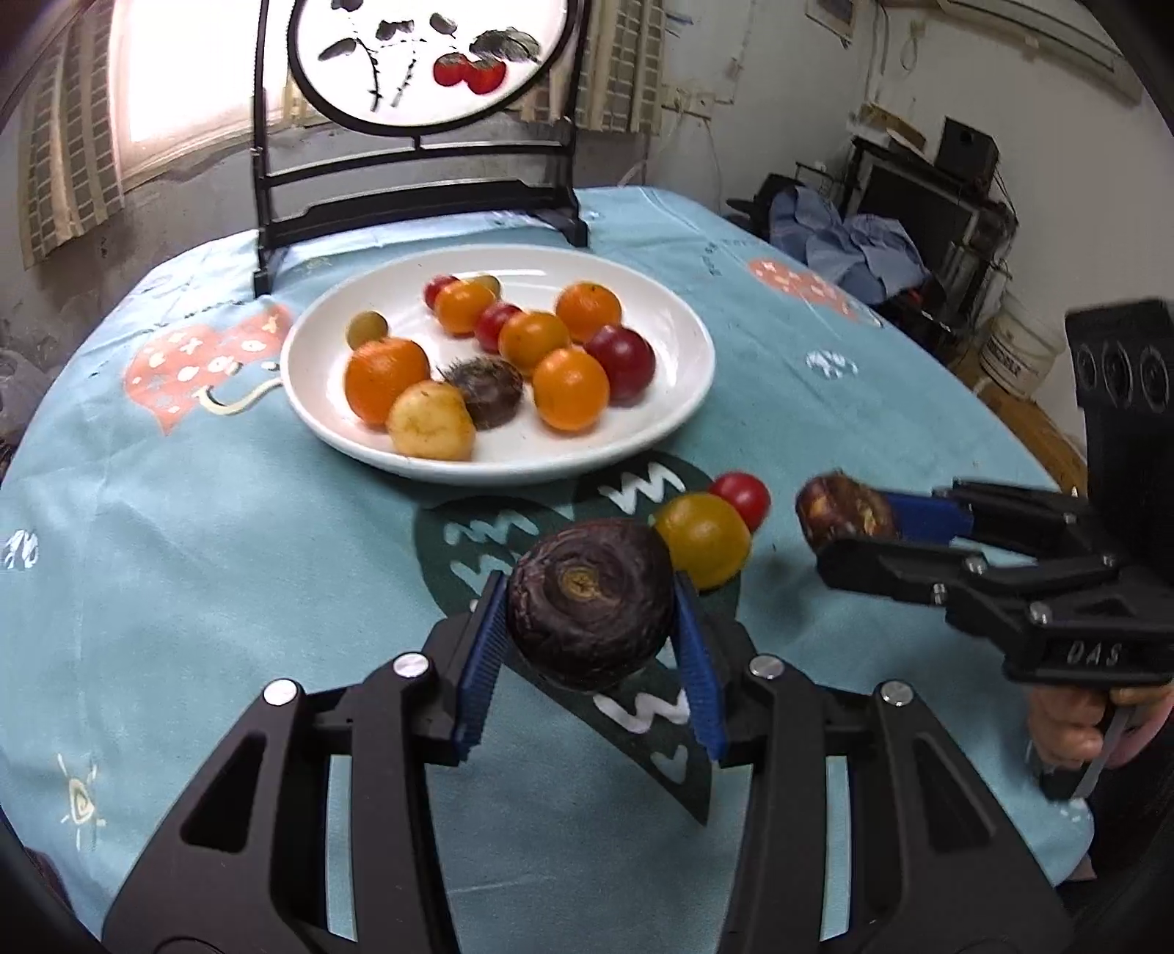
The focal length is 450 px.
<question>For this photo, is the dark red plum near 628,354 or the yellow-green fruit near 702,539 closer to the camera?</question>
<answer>Should be the yellow-green fruit.</answer>
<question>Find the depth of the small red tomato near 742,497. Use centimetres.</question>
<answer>I'd say 18.8 centimetres.</answer>
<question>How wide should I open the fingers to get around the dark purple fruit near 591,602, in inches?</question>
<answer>It's about 1.6 inches across.</answer>
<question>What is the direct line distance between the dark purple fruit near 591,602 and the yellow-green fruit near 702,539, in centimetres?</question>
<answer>It's about 7.1 centimetres.</answer>
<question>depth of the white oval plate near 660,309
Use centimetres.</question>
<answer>Roughly 30.1 centimetres.</answer>
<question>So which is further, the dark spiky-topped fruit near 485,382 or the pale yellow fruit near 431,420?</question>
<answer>That's the dark spiky-topped fruit.</answer>
